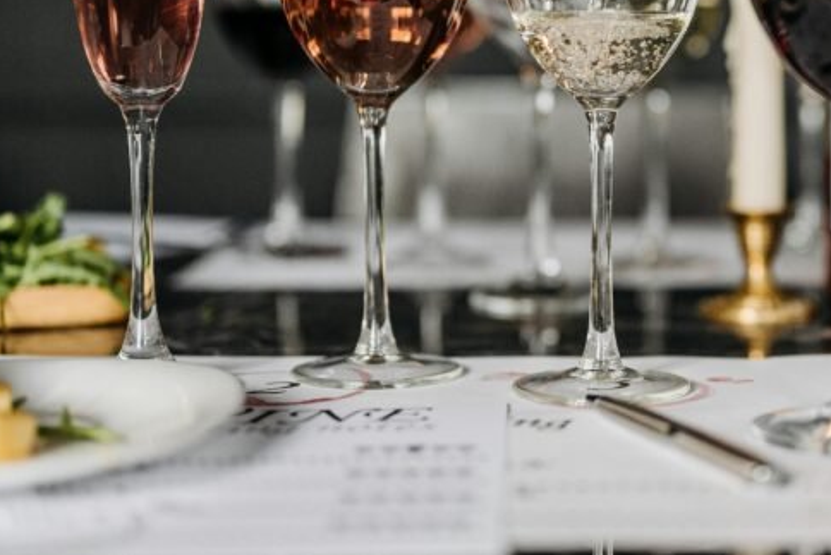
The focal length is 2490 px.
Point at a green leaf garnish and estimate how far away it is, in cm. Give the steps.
Pixel: (76, 430)
Edge pixels: (40, 425), (121, 437)
Size in the image = √((121 − 40)² + (437 − 425)²) = 82 px
Real size ≈ 2.7 cm
Depth = focal length × real size / size in the image = 2490 × 2.7 / 82 = 82.0 cm
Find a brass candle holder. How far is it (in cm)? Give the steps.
Pixel: (758, 280)
Edge pixels: (756, 327), (759, 212)
Size in the image = √((759 − 756)² + (327 − 212)²) = 115 px
Real size ≈ 5.2 cm
Depth = focal length × real size / size in the image = 2490 × 5.2 / 115 = 112.6 cm
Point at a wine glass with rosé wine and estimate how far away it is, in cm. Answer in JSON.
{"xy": [376, 24], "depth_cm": 95.7}
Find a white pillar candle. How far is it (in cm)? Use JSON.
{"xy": [759, 55], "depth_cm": 116.2}
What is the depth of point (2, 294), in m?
1.07
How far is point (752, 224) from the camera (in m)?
1.15
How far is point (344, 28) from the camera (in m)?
0.96
